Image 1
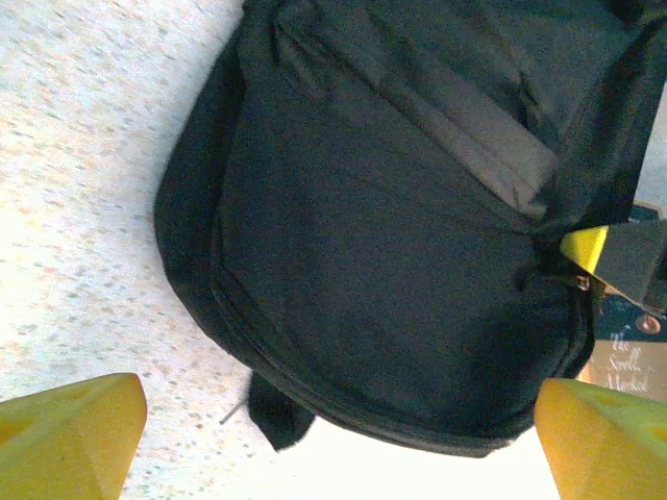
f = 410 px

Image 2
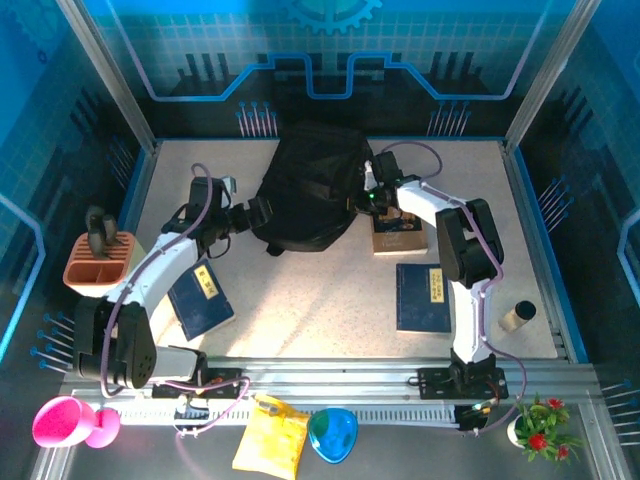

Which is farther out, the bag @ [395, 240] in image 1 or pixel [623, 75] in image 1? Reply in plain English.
Seen from the camera, of the bag @ [395, 240] in image 1 and pixel [623, 75] in image 1 the further one is pixel [623, 75] in image 1.
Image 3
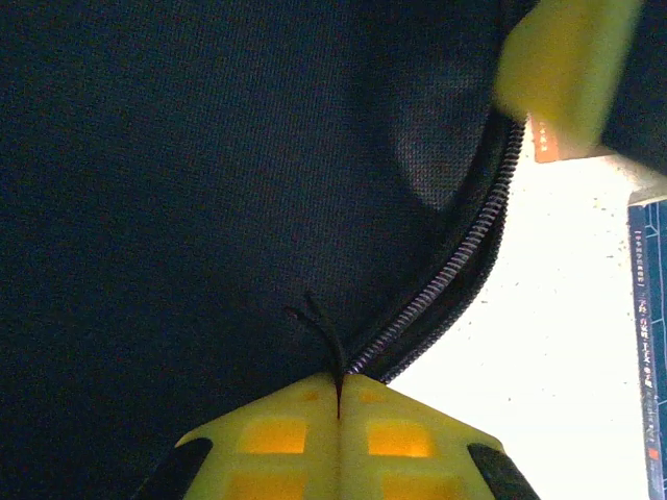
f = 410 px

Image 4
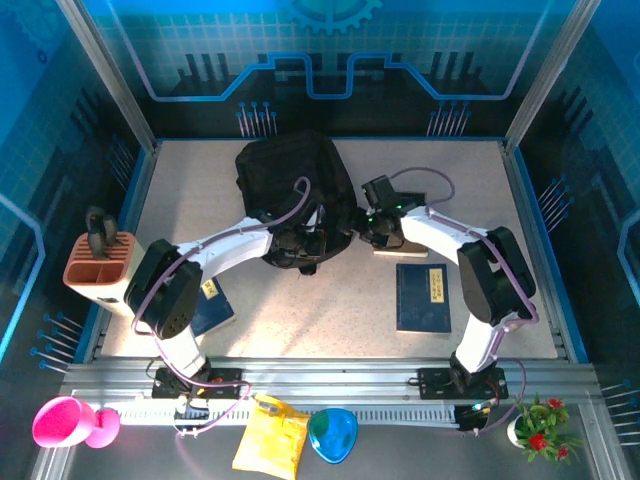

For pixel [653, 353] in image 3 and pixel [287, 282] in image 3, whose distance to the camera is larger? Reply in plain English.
Between pixel [287, 282] in image 3 and pixel [653, 353] in image 3, the one that lies farther from the camera is pixel [653, 353] in image 3.
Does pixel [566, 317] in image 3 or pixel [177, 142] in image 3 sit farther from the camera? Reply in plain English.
Comparing pixel [566, 317] in image 3 with pixel [177, 142] in image 3, the object at greater depth is pixel [566, 317] in image 3.
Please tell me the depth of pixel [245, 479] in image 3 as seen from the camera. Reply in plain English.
Seen from the camera, pixel [245, 479] in image 3 lies at a depth of 58 millimetres.
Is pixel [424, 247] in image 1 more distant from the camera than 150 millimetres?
yes
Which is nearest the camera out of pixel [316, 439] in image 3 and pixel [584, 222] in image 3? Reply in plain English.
Of pixel [316, 439] in image 3 and pixel [584, 222] in image 3, the lower depth value goes to pixel [316, 439] in image 3.
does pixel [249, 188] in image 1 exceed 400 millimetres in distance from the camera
no
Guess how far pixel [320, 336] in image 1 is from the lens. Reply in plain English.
Pixel [320, 336] in image 1 sits 235 millimetres from the camera.
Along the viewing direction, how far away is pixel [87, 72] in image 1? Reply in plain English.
Relative to the camera, pixel [87, 72] in image 1 sits at a depth of 215 millimetres.
